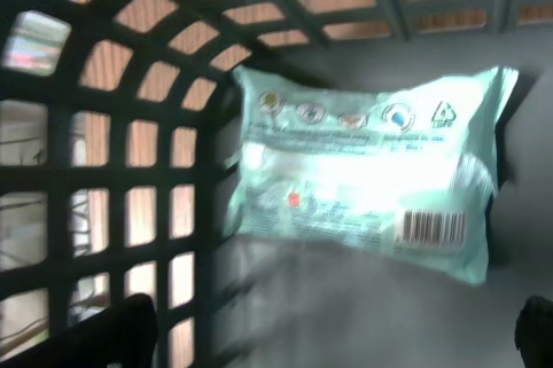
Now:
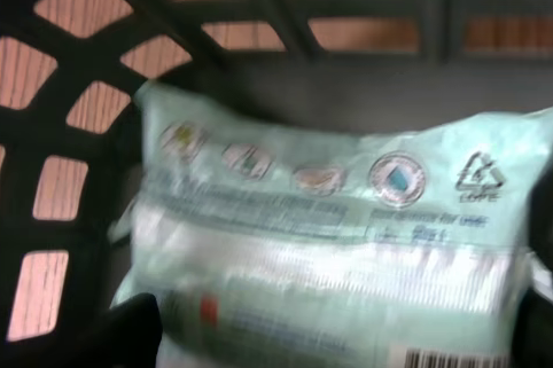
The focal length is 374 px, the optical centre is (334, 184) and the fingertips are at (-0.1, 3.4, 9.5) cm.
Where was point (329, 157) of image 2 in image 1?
[358, 107]
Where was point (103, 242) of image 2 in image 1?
[211, 177]
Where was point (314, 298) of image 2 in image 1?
[353, 188]
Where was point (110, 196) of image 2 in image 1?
[211, 147]
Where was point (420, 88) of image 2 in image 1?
[397, 57]
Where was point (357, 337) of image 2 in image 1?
[377, 207]
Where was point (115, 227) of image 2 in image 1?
[228, 161]
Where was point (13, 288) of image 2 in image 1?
[171, 206]
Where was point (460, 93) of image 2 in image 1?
[423, 58]
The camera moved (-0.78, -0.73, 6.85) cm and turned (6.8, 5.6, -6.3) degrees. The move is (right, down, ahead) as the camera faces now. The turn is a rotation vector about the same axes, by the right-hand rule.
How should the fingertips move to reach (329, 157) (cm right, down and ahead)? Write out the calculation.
Match in image 1: (358, 107)
Lens distortion: small
Corrected for the turn = (358, 107) rotated by (-6.8, -5.6, 6.3) degrees = (327, 153)
Shift in y = 153 - 157 = -4 px, too small to triangulate
Depth ~ 10.0 cm
Right of the camera = (x - centre x) * depth / focal length = (329 - 334) * 10.0 / 374 = -0.1 cm
Down from the camera = (y - centre y) * depth / focal length = (157 - 184) * 10.0 / 374 = -0.7 cm
From the fingertips = (right, down, depth) - fingertips = (-0.1, -0.7, 10.0) - (-0.1, 3.4, 9.5) = (0.0, -4.1, 0.5) cm
Is that point where the fingertips would close? no
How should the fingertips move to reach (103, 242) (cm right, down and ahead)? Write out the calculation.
Match in image 1: (211, 177)
Lens distortion: small
Corrected for the turn = (211, 177) rotated by (-6.8, -5.6, 6.3) degrees = (168, 206)
Shift in x = 168 - 103 = 65 px
Pixels from centre = 168 - 334 = -166 px
Depth = (focal length * move right - pixels from centre * move ahead) / shift = (374 * (-0.78) - (-166) * 6.85) / 65 = (-291.72 - (-1137.1)) / 65 = 845.38 / 65 = 13.0 cm
Right of the camera = (x - centre x) * depth / focal length = (103 - 334) * 13.0 / 374 = -8.0 cm
Down from the camera = (y - centre y) * depth / focal length = (242 - 184) * 13.0 / 374 = 2.0 cm
From the fingertips = (right, down, depth) - fingertips = (-8.0, 2.0, 13.0) - (-0.1, 3.4, 9.5) = (-7.9, -1.4, 3.5) cm
Is that point where the fingertips would close? no
